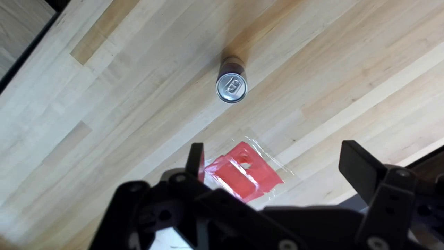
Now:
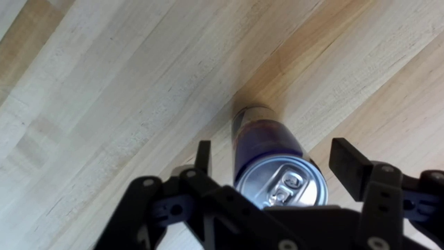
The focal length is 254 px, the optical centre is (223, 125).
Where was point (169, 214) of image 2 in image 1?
on the gripper
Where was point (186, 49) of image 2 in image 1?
[200, 23]
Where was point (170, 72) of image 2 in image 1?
[191, 34]
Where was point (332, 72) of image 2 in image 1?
[273, 42]
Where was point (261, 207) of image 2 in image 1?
[224, 92]
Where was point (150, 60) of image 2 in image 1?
[181, 27]
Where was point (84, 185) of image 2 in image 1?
[140, 91]
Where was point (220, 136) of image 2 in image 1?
[213, 71]
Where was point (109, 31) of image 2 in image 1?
[161, 10]
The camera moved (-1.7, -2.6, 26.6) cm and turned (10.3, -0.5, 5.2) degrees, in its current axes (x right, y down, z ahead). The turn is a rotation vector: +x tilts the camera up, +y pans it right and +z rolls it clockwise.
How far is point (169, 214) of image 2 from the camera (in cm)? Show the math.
In image 1: it moves with the camera, so can't triangulate
Depth ≈ 11.6 cm
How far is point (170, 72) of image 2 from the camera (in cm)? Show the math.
In image 1: (191, 34)
Lens distortion: small
Without the rotation = (191, 34) rotated by (-10.3, 0.5, -5.2) degrees = (189, 86)
Shift in x = 189 - 170 = 19 px
Pixels from centre = 189 - 223 = -34 px
Depth = (focal length * move right - pixels from centre * move ahead) / shift = (254 * (-1.7) - (-34) * 26.6) / 19 = (-431.8 - (-904.4)) / 19 = 472.6 / 19 = 24.9 cm
